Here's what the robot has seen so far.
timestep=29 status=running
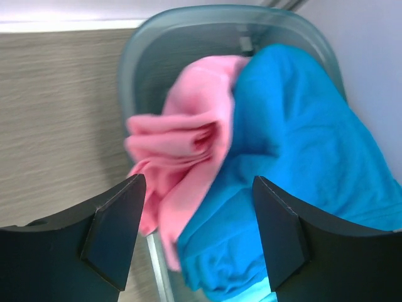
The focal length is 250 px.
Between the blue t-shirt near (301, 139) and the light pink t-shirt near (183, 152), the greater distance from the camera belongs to the blue t-shirt.
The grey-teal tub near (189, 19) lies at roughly 22.5 centimeters from the camera.
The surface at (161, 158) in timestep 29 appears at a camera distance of 17.7 centimeters.
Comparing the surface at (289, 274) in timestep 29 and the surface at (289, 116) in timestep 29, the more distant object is the surface at (289, 116) in timestep 29.
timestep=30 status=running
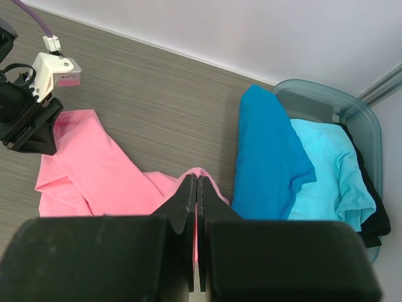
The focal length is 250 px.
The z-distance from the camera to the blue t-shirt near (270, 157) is 41.3 centimeters.
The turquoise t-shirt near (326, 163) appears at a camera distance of 49.0 centimeters.
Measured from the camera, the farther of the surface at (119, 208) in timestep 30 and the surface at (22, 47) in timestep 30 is the surface at (22, 47) in timestep 30.
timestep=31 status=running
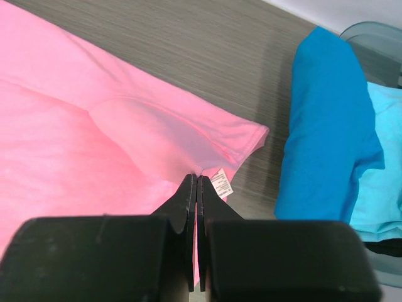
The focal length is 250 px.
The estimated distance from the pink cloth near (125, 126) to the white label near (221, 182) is 16.3 centimeters.
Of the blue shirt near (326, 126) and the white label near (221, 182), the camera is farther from the white label.
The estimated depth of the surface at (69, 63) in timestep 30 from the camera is 35.4 centimeters.
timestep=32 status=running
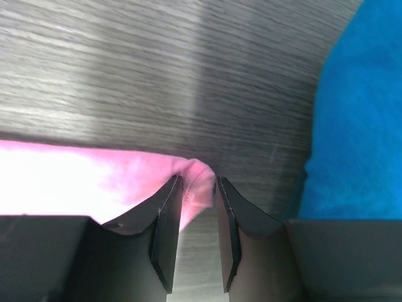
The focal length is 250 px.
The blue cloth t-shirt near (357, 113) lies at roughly 6.4 centimeters from the camera.
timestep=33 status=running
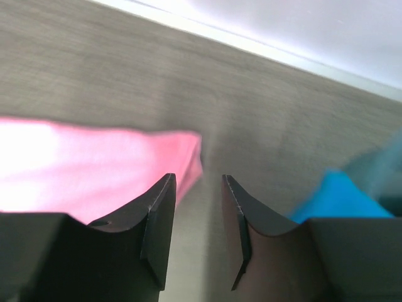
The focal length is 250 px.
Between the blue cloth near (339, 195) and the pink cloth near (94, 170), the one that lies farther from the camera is the pink cloth.
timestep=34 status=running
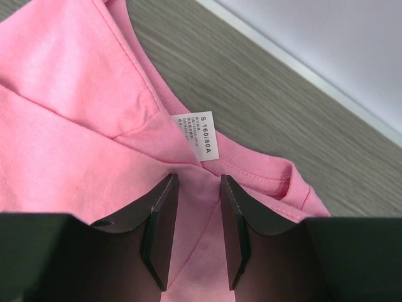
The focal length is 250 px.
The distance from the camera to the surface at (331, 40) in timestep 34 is 15.2 centimeters.
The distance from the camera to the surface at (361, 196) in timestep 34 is 17.3 centimeters.
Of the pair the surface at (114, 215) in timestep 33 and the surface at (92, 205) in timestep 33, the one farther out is the surface at (92, 205) in timestep 33.
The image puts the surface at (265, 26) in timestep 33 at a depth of 20.1 centimeters.
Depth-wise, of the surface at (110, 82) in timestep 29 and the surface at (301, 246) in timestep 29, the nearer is the surface at (301, 246) in timestep 29.
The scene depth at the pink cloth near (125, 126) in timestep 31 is 35.0 centimeters.
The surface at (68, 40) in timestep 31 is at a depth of 36.6 centimeters.
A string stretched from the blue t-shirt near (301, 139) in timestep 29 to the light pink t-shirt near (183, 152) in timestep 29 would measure 12.5 centimeters.
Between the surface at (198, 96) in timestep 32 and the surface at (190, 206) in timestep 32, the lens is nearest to the surface at (198, 96) in timestep 32.
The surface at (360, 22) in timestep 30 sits 43.0 centimeters from the camera.
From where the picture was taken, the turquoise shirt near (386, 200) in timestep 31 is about 36.4 centimeters away.
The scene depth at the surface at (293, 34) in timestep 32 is 14.5 centimeters.
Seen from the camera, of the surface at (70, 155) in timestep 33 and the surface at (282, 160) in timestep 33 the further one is the surface at (282, 160) in timestep 33.
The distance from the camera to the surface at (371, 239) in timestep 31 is 36.6 centimeters.
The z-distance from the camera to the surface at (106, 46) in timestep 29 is 27.3 centimeters.
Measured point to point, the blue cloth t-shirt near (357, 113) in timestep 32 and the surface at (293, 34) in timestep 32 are 10.1 centimeters apart.
